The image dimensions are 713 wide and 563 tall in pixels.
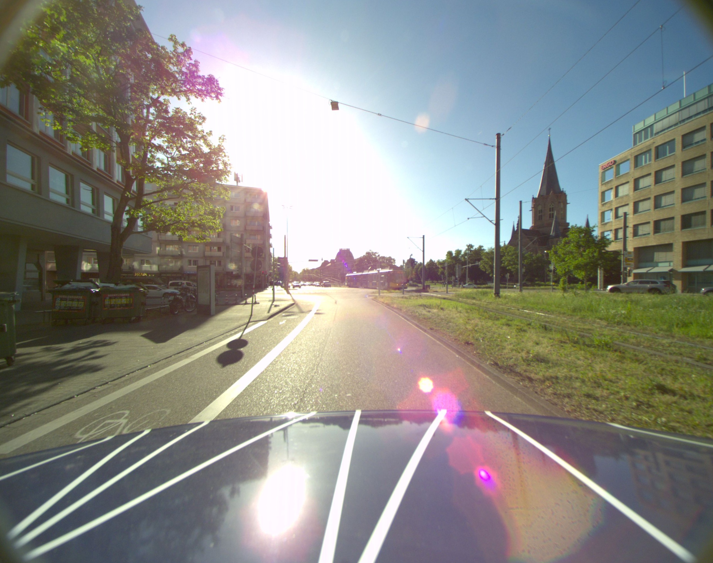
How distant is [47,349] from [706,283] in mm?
57338

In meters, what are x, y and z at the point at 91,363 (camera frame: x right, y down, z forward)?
(-5.66, 1.75, 5.44)

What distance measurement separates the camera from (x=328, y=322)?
33.4 ft

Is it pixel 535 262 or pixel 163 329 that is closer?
pixel 163 329

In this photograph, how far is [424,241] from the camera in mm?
32609

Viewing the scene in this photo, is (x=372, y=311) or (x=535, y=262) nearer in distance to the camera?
(x=372, y=311)

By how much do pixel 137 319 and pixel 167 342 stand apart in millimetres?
3705

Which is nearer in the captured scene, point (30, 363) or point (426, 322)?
point (30, 363)

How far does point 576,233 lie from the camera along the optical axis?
14.4m

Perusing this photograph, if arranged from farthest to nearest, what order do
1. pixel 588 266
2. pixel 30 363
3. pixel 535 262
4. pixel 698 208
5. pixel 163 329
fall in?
1. pixel 535 262
2. pixel 698 208
3. pixel 588 266
4. pixel 163 329
5. pixel 30 363

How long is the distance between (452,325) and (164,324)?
11.0 m

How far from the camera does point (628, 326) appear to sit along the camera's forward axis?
8250 mm

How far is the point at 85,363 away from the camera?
5424mm

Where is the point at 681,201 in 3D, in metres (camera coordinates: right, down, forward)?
(42.95, -10.50, 32.91)

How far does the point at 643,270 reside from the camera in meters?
37.2

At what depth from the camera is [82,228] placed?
1451 centimetres

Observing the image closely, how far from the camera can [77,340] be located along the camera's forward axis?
7464 mm

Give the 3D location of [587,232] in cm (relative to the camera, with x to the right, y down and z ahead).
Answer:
(1307, -274, 1410)

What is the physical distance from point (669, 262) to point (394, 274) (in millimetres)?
37978

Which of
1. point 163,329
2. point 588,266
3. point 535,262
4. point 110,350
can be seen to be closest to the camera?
point 110,350

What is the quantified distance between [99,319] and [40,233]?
7.66 meters

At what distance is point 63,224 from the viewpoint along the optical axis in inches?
520

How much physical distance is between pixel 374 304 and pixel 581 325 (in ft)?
36.0
